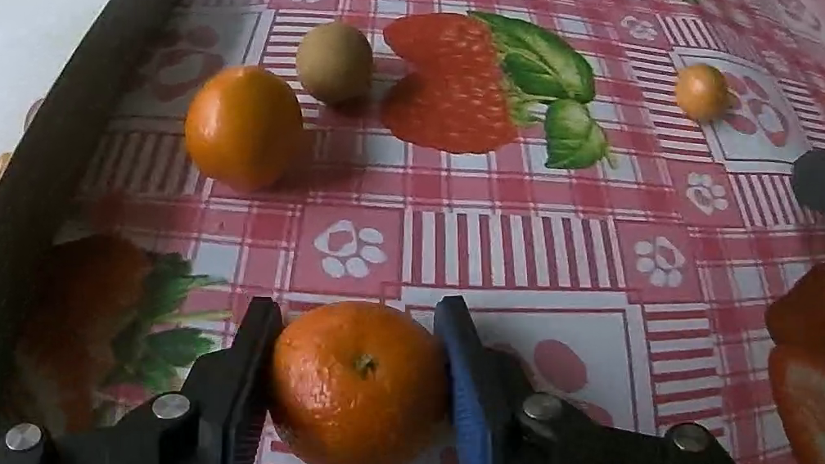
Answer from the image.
Is the grey tray at pixel x=42, y=145 neither left of the centre nor in the exact middle of the photo?
=> No
Suppose you list the objects from nearest to farthest relative to the camera. Is the large mandarin at pixel x=357, y=389 listed later than the brown kiwi?
=> No
If you moved straight from the lens to each object at the same pace, which trip, to the large mandarin at pixel x=357, y=389 or the brown kiwi, would be quicker?
=> The large mandarin
